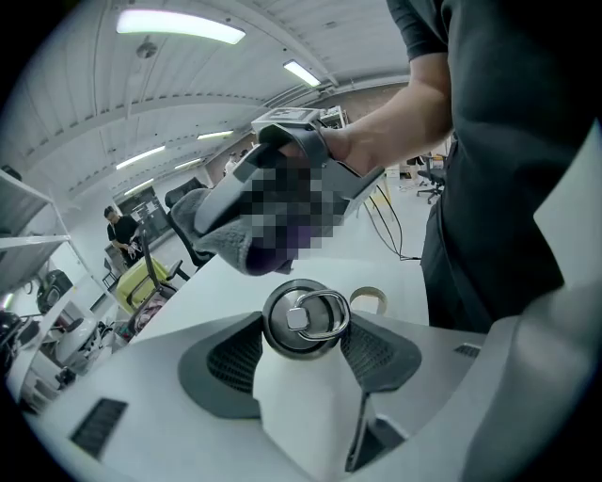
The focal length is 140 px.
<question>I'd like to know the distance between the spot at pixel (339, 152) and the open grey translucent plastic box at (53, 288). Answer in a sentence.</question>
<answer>I can't tell, because I don't see any open grey translucent plastic box.</answer>
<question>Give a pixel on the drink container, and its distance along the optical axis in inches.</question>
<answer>(303, 331), 3.5 in</answer>
